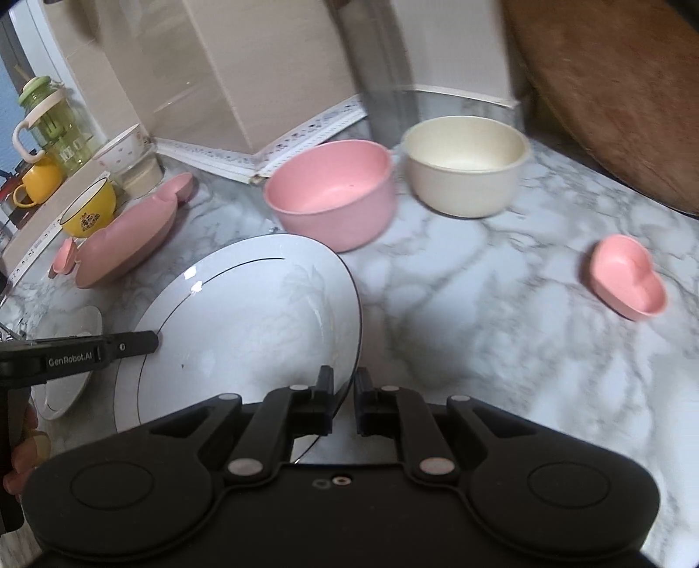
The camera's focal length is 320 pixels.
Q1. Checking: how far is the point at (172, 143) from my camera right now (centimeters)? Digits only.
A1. 45.1

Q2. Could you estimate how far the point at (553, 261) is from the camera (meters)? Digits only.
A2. 0.217

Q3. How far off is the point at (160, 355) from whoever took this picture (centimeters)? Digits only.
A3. 20.5

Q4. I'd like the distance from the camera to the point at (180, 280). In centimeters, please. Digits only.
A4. 23.0

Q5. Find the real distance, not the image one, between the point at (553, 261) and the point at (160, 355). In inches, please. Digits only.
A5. 12.0

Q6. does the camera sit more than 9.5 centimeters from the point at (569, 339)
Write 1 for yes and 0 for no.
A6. 1

